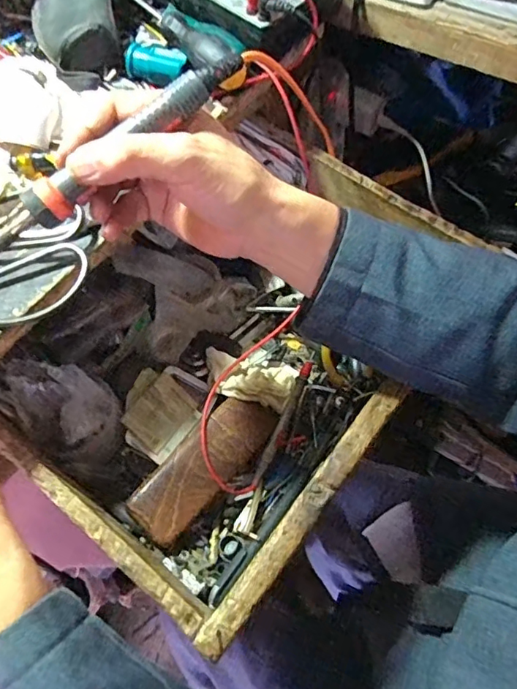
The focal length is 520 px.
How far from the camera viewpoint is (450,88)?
29.22 inches

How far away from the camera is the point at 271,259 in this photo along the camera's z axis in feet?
1.128

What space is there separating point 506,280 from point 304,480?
0.242 m

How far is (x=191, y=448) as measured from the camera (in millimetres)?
456

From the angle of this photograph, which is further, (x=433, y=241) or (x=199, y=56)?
(x=199, y=56)

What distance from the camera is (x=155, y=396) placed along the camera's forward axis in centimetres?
48.2

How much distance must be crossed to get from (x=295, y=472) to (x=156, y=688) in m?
0.239

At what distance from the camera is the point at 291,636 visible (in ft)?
1.725

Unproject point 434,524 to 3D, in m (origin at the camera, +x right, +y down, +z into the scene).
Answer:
(0.184, 0.189, 0.550)

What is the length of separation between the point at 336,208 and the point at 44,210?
17.7 cm

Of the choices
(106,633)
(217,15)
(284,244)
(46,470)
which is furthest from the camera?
(217,15)

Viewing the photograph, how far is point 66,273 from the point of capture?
0.359 m

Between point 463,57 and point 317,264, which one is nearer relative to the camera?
point 317,264

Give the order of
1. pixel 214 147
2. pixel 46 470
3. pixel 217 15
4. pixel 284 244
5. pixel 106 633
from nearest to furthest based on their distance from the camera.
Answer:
pixel 106 633, pixel 214 147, pixel 284 244, pixel 46 470, pixel 217 15

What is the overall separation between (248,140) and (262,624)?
1.621 feet

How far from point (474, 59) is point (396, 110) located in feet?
1.046

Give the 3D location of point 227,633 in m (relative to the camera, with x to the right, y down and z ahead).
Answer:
(-0.020, 0.187, 0.338)

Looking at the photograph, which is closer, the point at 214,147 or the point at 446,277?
the point at 214,147

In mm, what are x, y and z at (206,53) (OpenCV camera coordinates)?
(-40, -226, 400)

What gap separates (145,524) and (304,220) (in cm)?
27.5

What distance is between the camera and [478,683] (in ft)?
0.952

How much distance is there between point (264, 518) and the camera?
0.457 meters

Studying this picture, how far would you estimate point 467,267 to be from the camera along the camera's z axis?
1.155ft
